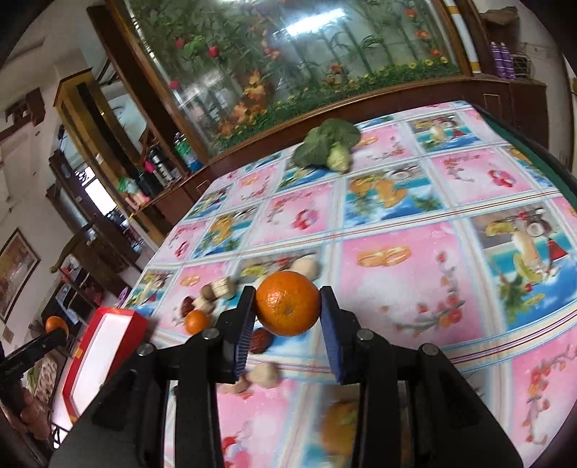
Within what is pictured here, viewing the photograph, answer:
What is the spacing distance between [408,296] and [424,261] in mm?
38

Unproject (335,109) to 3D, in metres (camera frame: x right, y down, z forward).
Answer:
(0.263, -0.679, 1.021)

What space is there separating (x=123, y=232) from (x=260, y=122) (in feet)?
10.82

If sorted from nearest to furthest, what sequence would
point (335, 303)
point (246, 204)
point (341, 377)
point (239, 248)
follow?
point (341, 377)
point (335, 303)
point (239, 248)
point (246, 204)

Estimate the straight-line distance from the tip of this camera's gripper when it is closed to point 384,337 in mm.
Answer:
85

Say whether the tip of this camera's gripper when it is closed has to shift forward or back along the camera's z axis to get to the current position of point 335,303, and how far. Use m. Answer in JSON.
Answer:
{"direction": "back", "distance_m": 0.030}

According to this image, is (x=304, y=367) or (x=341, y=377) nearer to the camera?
(x=341, y=377)

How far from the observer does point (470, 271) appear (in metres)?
0.14

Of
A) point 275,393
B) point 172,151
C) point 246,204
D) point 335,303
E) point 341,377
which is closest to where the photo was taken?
point 341,377

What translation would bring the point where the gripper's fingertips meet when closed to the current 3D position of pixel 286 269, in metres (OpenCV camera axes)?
(0.000, 0.000, 0.123)

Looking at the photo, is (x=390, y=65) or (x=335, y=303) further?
(x=390, y=65)

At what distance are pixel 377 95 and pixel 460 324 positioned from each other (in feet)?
3.83

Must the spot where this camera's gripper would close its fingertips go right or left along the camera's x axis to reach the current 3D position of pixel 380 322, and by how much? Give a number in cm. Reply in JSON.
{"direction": "right", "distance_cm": 7.3}

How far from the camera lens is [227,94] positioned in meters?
1.14

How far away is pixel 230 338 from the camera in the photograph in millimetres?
76

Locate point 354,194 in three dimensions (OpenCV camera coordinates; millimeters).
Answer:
(96, -60, 299)

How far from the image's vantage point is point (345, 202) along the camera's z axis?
0.963ft

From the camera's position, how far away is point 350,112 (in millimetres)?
1011

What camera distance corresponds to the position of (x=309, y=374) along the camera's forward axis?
5.88 inches

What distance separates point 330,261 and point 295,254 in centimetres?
4.9

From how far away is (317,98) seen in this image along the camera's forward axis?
1.07m

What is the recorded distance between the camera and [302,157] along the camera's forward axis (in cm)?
40.7

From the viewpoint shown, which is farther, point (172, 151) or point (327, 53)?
point (172, 151)

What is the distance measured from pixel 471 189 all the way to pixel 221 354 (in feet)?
0.96

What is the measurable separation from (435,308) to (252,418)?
170 millimetres

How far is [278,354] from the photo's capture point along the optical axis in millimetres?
175

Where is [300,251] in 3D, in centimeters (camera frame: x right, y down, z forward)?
(1.7, 1.7, 26.5)
